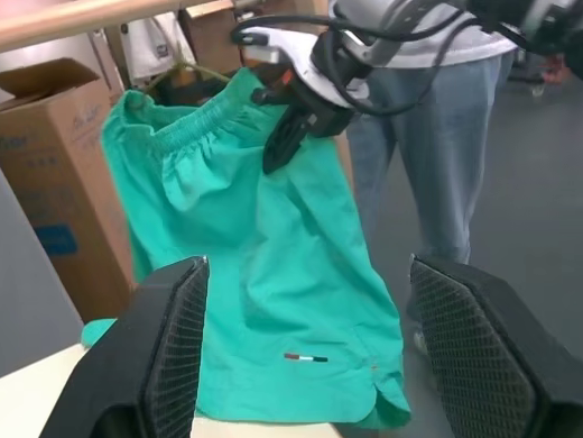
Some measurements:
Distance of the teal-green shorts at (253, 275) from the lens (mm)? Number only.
418
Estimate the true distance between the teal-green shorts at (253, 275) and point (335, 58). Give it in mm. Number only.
204
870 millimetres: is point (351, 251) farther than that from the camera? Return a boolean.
false
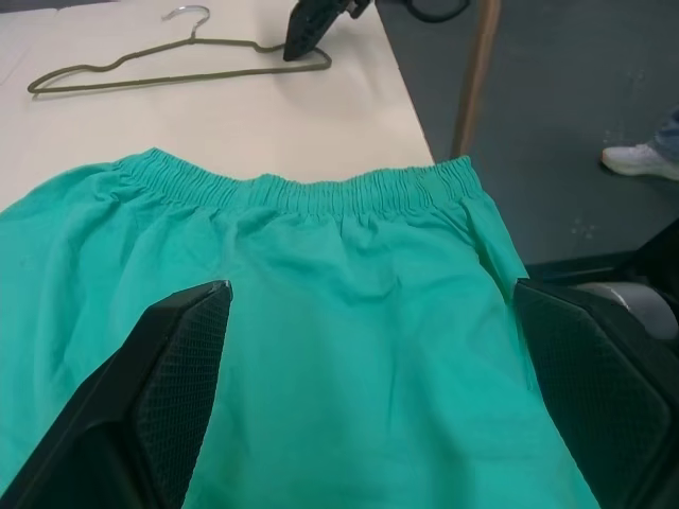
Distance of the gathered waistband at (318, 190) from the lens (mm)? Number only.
252
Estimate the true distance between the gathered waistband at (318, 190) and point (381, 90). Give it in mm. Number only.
153
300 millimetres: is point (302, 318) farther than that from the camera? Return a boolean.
false
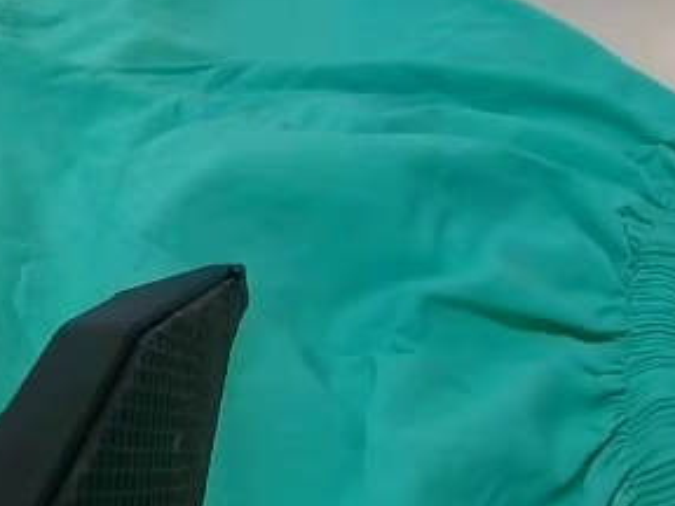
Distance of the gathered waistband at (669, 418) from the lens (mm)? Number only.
226
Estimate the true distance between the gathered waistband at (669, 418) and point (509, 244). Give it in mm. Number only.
71
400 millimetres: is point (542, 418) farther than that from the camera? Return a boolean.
false
